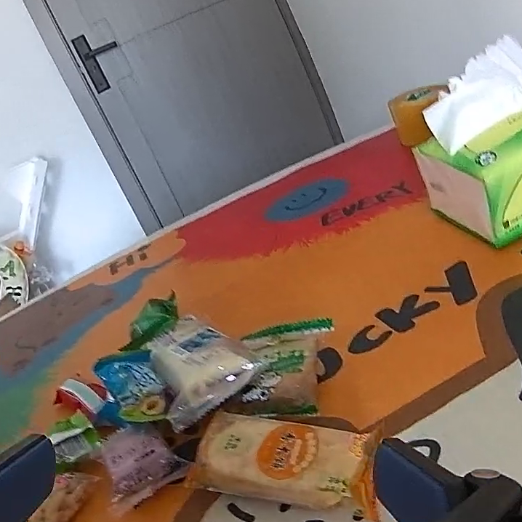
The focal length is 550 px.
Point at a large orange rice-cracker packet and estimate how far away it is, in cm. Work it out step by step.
Location: (278, 461)
Edges: (282, 502), (296, 422)
Apparent size = √((296 - 282)² + (502 - 422)²) = 81 px
Actual size ≈ 3.8 cm
Depth = focal length · actual size / apparent size = 550 · 3.8 / 81 = 25.8 cm
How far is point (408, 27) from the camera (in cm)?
112.5
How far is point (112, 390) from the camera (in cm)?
32.1
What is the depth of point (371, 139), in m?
0.64
